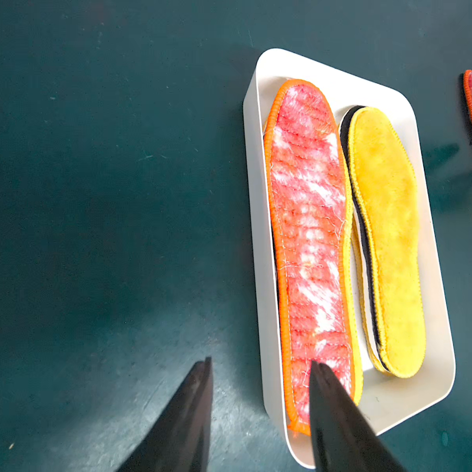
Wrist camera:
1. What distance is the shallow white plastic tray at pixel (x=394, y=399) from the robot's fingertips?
Approximately 186 millimetres
